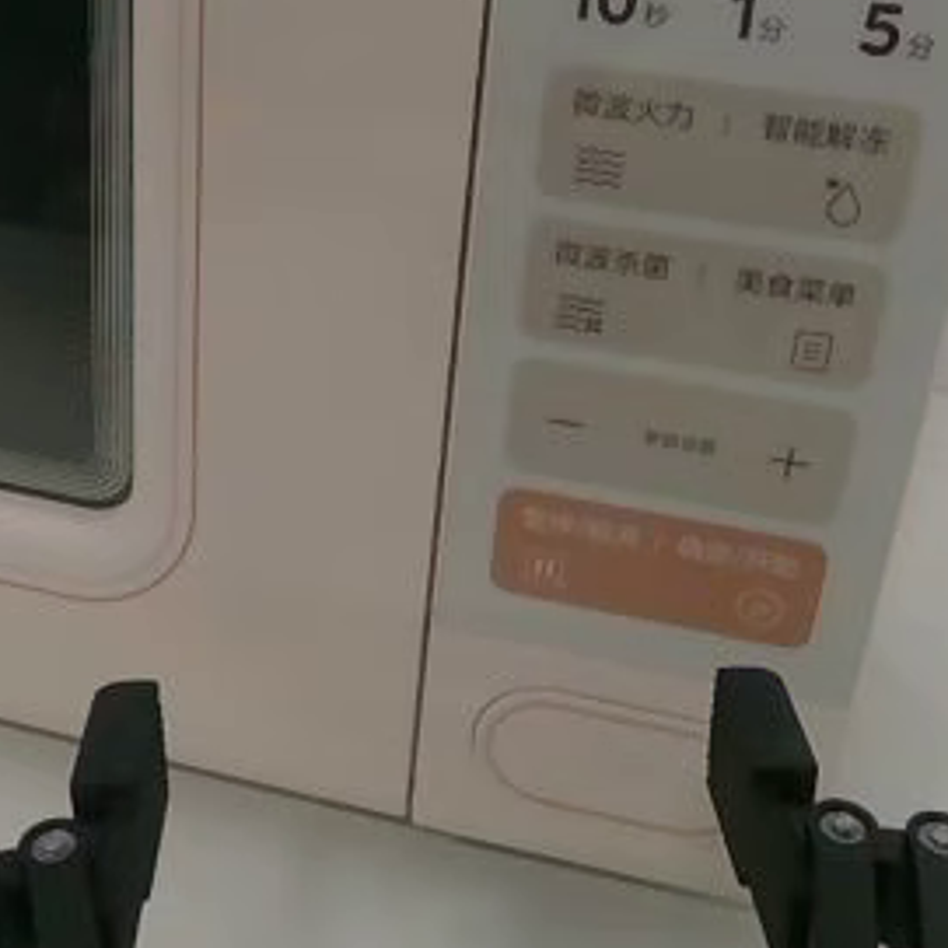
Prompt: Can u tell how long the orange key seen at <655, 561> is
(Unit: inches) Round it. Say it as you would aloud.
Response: two inches

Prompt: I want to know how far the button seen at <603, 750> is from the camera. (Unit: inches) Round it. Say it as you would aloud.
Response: eleven inches

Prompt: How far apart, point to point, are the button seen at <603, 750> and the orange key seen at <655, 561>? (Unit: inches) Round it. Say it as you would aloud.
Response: two inches

